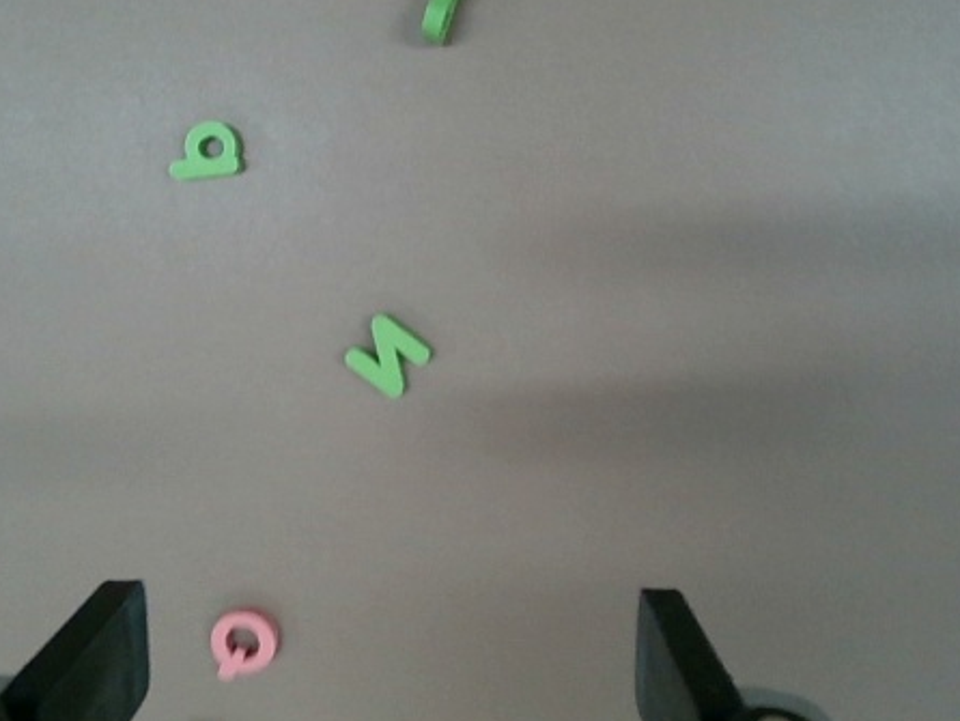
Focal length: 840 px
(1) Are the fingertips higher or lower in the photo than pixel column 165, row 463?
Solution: Lower
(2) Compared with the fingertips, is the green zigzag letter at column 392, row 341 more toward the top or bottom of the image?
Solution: Top
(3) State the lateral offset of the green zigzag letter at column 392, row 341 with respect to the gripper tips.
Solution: Left by 1.5 centimeters
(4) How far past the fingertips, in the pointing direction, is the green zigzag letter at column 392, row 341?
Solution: ~23.2 centimeters
